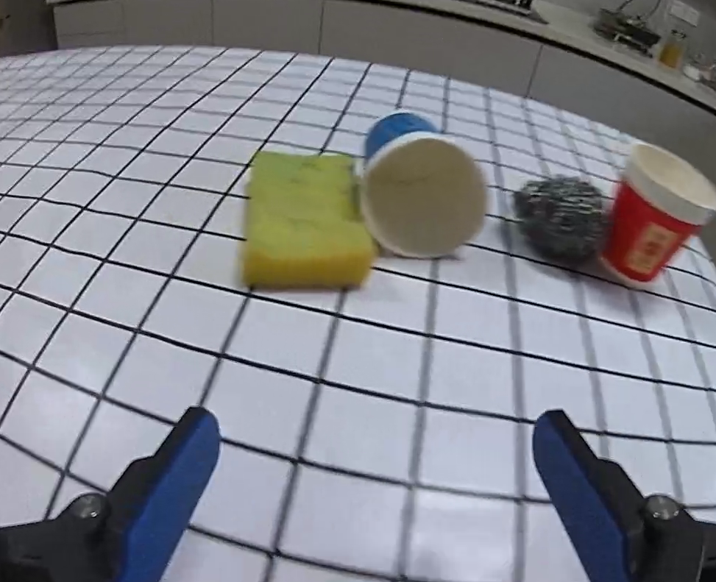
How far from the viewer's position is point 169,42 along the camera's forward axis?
146.5cm

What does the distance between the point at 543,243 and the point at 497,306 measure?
6.2cm

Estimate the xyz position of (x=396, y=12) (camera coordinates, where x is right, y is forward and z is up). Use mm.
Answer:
(122, 1294, 926)

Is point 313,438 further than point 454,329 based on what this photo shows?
No

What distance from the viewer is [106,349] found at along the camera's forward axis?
0.588 ft

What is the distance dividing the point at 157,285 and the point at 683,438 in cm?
27.8

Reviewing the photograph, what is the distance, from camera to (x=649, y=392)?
19.7 cm

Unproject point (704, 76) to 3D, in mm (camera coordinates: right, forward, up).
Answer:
(1483, 1348, 932)

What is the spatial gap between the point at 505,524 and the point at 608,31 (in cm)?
196.7

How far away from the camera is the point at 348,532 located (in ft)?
0.464

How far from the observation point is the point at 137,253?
22.2 cm

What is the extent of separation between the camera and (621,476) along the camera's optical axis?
0.076m

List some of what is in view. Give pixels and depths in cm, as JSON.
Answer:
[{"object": "yellow sponge", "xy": [307, 222], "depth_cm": 22.1}, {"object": "steel scourer", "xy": [561, 218], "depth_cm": 23.8}, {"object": "upright red paper cup", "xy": [657, 226], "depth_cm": 21.8}, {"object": "checked table", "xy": [90, 204], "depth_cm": 24.7}, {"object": "blue paper cup", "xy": [422, 200], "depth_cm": 22.4}]

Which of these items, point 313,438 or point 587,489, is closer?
point 587,489

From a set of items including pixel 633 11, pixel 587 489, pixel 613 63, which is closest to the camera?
pixel 587 489

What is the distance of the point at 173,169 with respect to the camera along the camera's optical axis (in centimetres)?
28.0

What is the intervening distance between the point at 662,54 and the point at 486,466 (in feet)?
6.767

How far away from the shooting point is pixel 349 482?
0.155 meters
